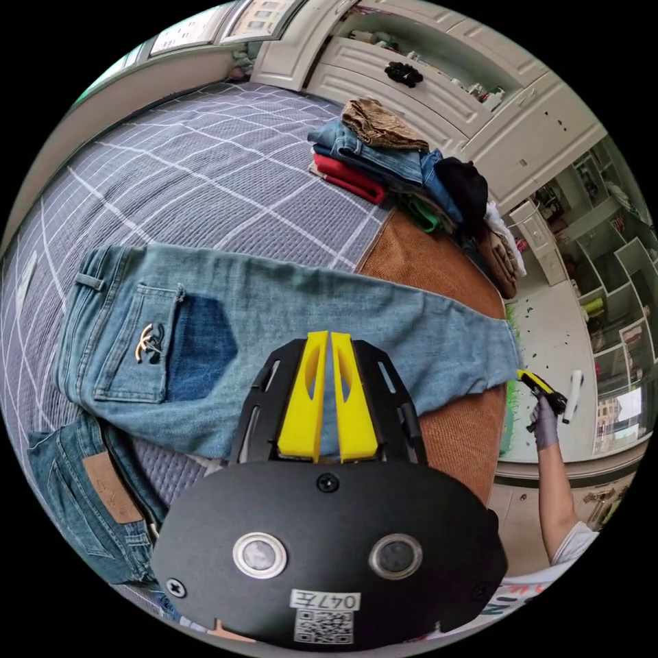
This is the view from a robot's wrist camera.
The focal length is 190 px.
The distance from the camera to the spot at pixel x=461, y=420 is 46cm.
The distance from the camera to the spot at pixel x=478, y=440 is 47cm.
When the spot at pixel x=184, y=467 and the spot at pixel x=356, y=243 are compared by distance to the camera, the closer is the spot at pixel x=184, y=467.
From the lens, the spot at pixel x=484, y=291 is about 77cm away.
